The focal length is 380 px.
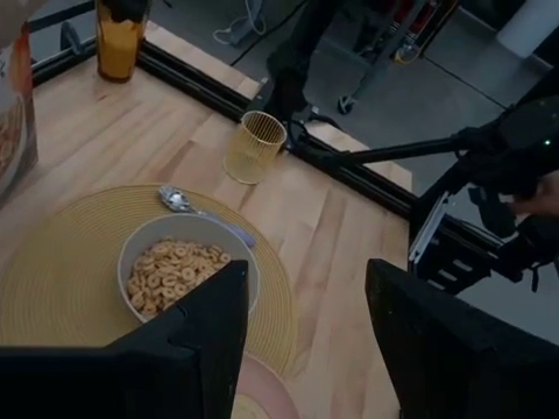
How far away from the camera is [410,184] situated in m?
0.918

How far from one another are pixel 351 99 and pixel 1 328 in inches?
108.39

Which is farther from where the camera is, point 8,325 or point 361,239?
point 361,239

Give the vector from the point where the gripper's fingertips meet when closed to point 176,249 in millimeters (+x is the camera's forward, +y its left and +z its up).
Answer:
(372, 142, -31)

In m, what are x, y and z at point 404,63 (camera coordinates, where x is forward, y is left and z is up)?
(4.121, -1.368, 1.597)

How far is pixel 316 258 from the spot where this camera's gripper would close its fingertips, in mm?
540

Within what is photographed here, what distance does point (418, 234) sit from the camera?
768 millimetres

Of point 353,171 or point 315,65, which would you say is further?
point 315,65

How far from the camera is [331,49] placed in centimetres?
345.9

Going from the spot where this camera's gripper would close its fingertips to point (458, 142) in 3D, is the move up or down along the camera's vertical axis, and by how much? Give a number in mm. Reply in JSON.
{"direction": "up", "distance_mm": 140}

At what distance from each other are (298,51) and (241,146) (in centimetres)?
20.0

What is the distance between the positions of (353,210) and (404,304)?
0.703m

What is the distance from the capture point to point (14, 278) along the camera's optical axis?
0.423m

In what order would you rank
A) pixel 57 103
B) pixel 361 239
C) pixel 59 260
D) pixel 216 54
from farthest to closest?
pixel 216 54 → pixel 361 239 → pixel 57 103 → pixel 59 260

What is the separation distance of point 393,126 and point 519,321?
5.431 ft

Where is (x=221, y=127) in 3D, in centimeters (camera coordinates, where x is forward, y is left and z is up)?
(75.9, 11.6, 16.5)

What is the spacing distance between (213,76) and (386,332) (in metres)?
0.847

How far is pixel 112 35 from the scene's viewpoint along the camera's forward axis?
2.116 ft

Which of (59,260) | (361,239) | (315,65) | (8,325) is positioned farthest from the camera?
(315,65)

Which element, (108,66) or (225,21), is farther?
(225,21)

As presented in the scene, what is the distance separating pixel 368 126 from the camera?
9.422 feet

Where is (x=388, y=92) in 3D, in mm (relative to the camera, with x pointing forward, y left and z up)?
(3430, -989, 1063)

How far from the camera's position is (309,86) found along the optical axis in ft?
9.329

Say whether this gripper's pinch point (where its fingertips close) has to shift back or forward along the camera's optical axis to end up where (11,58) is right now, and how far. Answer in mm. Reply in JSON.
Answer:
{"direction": "forward", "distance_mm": 248}

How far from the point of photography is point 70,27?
699 mm

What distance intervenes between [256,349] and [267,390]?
0.054 metres

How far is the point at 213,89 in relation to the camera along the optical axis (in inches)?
31.73
